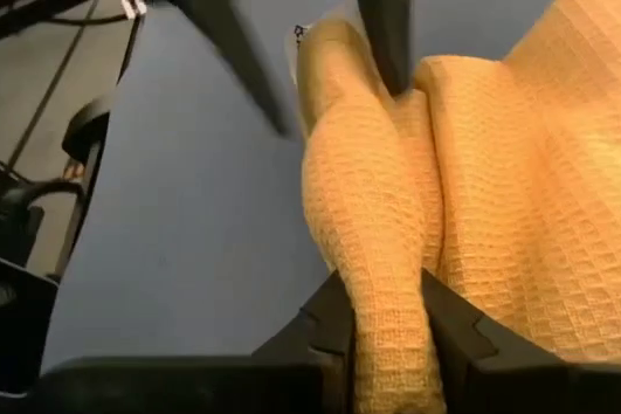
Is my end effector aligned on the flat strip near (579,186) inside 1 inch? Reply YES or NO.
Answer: NO
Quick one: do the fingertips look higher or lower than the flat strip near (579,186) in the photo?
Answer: lower
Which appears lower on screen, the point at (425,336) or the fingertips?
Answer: the point at (425,336)
